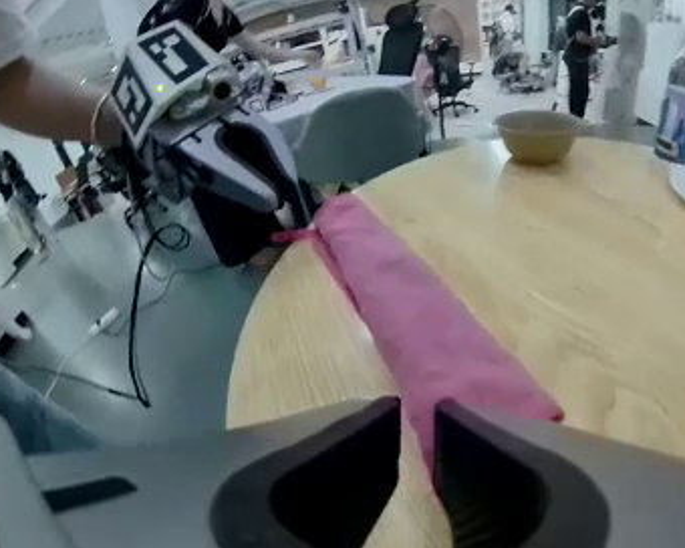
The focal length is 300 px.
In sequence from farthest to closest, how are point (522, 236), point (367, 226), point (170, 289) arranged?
point (170, 289) > point (367, 226) > point (522, 236)

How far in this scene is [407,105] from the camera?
0.791 m

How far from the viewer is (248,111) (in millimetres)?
292

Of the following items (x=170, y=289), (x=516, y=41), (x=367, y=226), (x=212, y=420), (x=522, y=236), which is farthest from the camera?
(x=516, y=41)

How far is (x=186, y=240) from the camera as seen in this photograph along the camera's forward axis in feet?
8.145

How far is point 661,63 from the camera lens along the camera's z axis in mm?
1370

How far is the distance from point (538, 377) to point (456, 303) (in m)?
0.073

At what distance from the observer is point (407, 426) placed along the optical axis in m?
0.149

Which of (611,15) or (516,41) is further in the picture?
(516,41)

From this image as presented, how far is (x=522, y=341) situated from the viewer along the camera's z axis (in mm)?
161

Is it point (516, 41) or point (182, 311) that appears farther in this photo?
point (516, 41)

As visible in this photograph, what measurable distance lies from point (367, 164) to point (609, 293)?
808 mm

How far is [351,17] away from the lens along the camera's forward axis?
1.972 meters

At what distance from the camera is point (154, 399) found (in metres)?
1.336

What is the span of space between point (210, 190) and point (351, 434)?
0.915 ft

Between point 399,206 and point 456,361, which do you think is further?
point 399,206

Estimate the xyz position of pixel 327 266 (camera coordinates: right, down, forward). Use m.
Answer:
(-0.014, -0.006, 0.274)

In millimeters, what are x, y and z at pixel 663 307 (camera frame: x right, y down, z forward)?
(210, 28, 131)

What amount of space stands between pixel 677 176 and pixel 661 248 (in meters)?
0.147

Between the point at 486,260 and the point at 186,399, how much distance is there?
145.4cm

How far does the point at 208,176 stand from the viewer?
0.856 feet

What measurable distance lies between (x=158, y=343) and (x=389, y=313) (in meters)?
1.818

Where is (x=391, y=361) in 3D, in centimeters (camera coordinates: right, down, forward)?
(2.8, 5.4, 18.0)
